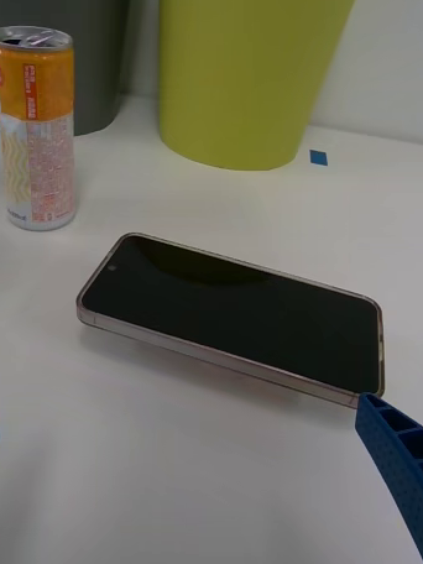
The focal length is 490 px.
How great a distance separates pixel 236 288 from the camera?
0.932 feet

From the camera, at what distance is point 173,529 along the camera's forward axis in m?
0.21

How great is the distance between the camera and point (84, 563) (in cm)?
19.3

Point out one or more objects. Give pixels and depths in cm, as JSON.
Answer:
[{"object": "phone", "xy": [235, 311], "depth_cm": 26.9}, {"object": "orange can", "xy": [35, 129], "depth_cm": 30.6}]

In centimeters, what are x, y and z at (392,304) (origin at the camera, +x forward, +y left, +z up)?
(36.1, -13.1, -1.6)

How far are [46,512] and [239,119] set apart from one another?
0.37m

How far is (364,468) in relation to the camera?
251mm

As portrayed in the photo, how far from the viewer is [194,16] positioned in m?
0.41

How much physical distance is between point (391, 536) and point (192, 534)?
9.1 centimetres

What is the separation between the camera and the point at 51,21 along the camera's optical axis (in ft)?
1.36

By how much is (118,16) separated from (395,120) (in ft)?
1.20

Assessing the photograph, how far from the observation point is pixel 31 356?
0.27 metres

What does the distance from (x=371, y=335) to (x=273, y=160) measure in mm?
280

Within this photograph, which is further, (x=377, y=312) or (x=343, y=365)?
(x=377, y=312)

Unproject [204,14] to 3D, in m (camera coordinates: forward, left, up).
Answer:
(0.404, 0.006, 0.227)

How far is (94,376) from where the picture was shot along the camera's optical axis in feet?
0.87

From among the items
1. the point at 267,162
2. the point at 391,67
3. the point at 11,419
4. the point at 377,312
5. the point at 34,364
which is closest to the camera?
the point at 11,419

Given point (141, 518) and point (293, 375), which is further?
point (293, 375)
